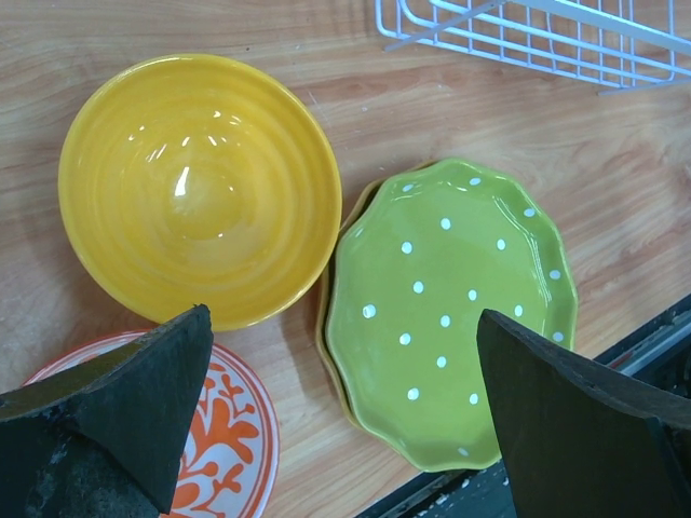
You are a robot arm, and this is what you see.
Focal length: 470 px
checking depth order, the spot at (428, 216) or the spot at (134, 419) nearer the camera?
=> the spot at (134, 419)
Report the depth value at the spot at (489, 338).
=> approx. 0.137 m
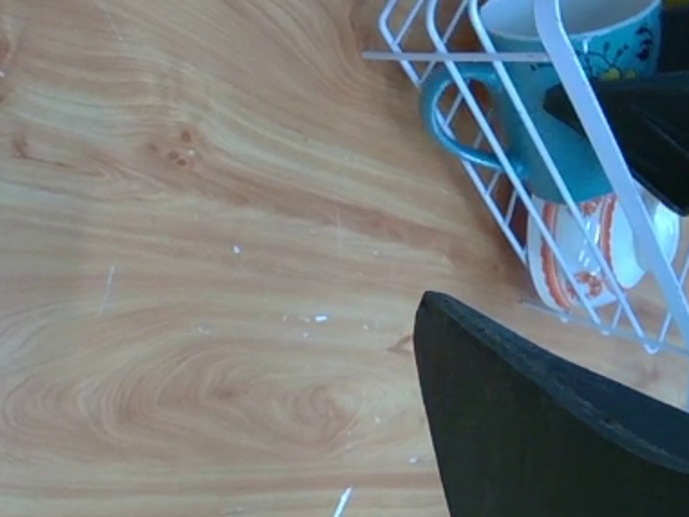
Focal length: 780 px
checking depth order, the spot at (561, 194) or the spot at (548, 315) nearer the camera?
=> the spot at (561, 194)
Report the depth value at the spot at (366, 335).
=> approx. 0.434 m
